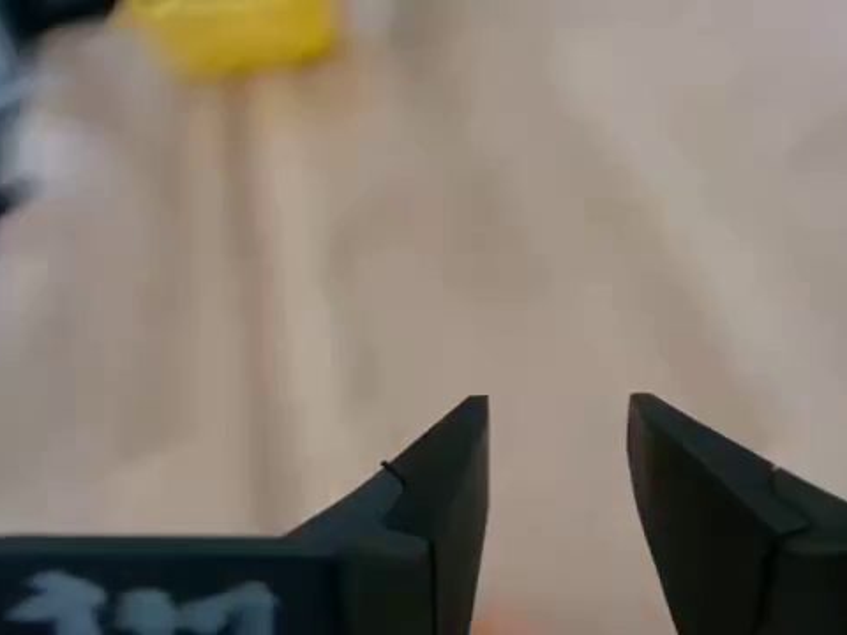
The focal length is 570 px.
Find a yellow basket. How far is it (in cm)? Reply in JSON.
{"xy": [219, 36], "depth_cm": 43.8}
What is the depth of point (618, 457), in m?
0.26
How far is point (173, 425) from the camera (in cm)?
29.5
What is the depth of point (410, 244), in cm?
34.2
